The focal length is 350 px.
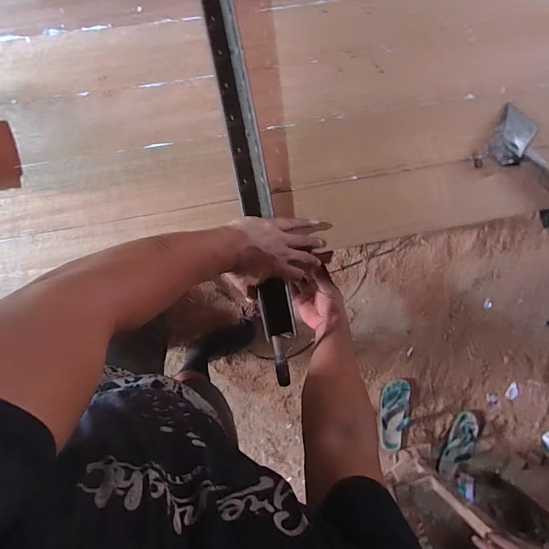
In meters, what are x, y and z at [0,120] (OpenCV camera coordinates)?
(-0.433, -0.243, 0.523)

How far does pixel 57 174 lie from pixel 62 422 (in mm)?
464

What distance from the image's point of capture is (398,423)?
1.379 m

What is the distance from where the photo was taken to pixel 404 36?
0.620m

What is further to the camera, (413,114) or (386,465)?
(386,465)

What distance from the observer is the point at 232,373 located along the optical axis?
53.70 inches

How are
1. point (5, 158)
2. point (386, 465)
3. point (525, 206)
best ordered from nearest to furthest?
1. point (5, 158)
2. point (525, 206)
3. point (386, 465)

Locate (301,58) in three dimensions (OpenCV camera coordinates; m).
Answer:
(0.048, -0.380, 0.597)

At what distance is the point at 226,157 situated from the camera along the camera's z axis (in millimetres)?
576

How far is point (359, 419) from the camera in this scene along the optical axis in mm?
518

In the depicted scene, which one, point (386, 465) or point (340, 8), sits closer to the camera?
point (340, 8)

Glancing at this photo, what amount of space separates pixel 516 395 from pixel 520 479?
0.299 metres

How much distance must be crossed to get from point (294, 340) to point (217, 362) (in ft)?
1.025

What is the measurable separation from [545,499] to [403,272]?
0.915 metres

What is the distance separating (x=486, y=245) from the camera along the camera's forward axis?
1.504 meters

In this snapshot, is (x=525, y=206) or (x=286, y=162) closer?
(x=286, y=162)

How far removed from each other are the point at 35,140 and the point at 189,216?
0.881 ft

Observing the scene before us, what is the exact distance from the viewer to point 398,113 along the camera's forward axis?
617mm

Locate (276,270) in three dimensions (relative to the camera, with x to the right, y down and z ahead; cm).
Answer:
(0.3, -0.7, 53.1)

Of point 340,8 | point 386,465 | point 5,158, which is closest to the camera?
point 5,158

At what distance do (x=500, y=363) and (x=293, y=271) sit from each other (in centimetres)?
134.3

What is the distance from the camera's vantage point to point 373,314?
1.453m

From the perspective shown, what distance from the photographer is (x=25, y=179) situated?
529 millimetres
